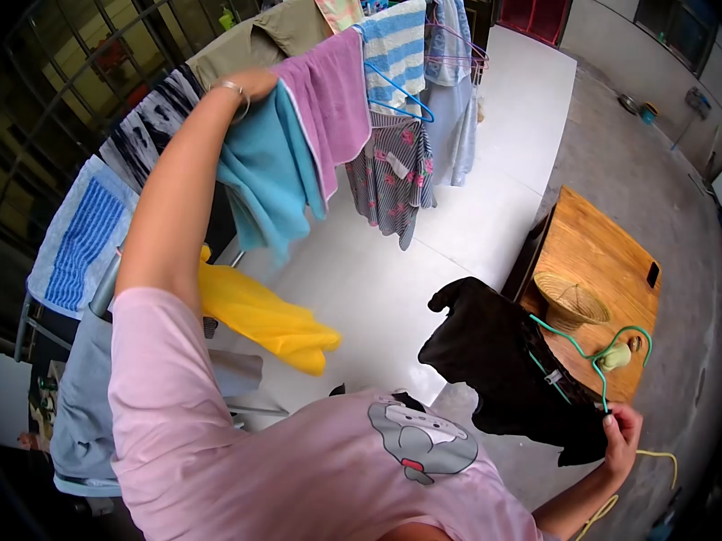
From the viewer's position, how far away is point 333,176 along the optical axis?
602 mm

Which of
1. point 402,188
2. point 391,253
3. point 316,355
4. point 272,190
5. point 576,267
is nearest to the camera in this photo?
point 272,190

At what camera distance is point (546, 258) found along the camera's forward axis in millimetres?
1094

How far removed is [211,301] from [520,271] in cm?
147.8

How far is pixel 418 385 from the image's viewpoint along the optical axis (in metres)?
1.586

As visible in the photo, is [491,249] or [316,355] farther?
[491,249]

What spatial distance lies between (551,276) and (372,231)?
104.6cm

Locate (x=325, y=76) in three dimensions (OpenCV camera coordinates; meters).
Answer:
(-0.067, -0.353, 0.414)

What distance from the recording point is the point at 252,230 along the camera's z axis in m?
0.566

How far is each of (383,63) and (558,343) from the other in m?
1.262

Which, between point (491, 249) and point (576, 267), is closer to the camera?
point (576, 267)

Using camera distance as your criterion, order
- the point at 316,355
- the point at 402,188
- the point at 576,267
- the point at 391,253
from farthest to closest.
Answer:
the point at 391,253 → the point at 576,267 → the point at 402,188 → the point at 316,355

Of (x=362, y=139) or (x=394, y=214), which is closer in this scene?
(x=362, y=139)

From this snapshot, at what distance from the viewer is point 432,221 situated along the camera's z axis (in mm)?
1705

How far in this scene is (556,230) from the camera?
1.108 metres

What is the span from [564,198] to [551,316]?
2.118ft

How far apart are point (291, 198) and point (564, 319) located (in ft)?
3.498

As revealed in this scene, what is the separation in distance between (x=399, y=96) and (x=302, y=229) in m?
0.488

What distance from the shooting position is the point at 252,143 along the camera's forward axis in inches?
14.70

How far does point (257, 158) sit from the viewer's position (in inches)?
15.58

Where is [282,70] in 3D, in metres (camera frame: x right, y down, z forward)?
(-0.132, -0.324, 0.352)

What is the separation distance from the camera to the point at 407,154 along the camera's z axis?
674mm

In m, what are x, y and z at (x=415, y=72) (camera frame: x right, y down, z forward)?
(0.161, -0.589, 0.664)
